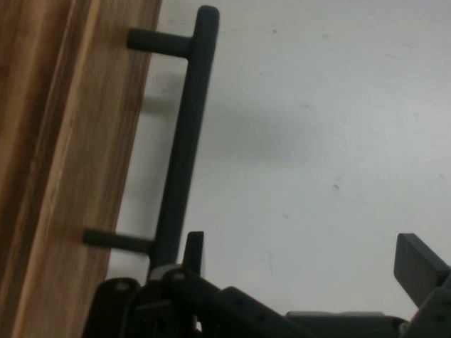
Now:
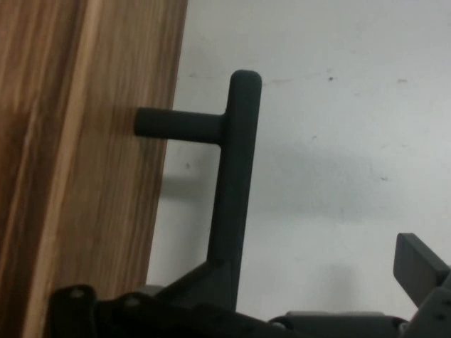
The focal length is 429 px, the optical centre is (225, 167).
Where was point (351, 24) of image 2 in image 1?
out of view
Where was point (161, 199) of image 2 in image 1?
[141, 113]
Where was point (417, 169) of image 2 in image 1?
[332, 101]
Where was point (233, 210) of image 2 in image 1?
[194, 102]
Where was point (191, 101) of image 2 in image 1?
hidden
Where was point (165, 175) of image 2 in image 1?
[146, 94]
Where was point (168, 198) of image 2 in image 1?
[146, 113]
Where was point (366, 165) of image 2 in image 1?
[296, 96]
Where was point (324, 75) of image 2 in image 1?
[270, 28]
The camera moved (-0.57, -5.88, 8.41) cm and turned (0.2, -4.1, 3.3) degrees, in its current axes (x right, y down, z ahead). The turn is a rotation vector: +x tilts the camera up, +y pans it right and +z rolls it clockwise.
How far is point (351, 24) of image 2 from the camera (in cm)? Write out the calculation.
Match in image 1: out of view, so can't triangulate
Estimated depth ≈ 27.7 cm
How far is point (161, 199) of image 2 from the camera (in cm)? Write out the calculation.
Match in image 1: (141, 113)
Lens distortion: small
Corrected for the turn = (141, 113) rotated by (-0.2, 4.1, -3.3) degrees = (170, 119)
Disparity in y = 119 - 199 = -80 px
Pixels from centre = 119 - 167 = -48 px
Depth = (focal length · move down - pixels from centre · move ahead) / disparity = (429 · (-5.88) - (-48) · 8.41) / (-80) = (-2522.52 - (-403.68)) / (-80) = -2118.84 / (-80) = 26.5 cm
